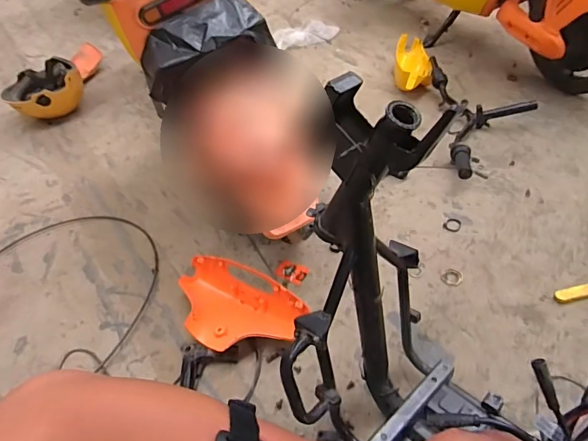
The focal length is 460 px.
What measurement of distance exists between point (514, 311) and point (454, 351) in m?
0.169

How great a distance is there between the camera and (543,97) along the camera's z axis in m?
1.554

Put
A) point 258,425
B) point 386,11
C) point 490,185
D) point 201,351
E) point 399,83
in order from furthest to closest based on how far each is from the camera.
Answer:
point 386,11 > point 399,83 > point 490,185 > point 201,351 > point 258,425

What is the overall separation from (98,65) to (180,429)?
1.882 m

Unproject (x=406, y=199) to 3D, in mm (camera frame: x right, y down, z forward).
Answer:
(305, -57, 1232)

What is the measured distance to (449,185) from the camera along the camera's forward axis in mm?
1252

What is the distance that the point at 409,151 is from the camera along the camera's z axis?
487 millimetres

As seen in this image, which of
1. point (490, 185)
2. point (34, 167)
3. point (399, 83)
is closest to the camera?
point (490, 185)

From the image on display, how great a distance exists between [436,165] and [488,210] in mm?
204

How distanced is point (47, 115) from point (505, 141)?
1.494 m

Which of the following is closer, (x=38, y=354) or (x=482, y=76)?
(x=38, y=354)

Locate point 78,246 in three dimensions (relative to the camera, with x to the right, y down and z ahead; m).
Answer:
(-0.548, 0.066, 1.163)

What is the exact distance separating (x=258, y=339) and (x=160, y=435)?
2.174ft

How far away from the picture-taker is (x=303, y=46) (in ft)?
6.365

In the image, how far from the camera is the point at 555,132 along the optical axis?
1399 mm

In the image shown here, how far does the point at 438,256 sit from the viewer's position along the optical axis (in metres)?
1.075

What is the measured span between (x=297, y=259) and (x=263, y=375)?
0.995 ft

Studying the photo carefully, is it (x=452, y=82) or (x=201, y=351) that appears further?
(x=452, y=82)

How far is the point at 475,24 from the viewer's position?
191.3 centimetres

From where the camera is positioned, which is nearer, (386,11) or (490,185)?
(490,185)

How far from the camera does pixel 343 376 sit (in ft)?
2.890

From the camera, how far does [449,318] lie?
0.961 m

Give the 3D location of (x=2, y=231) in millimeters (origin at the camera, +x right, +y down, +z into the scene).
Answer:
(-778, 30, 1218)
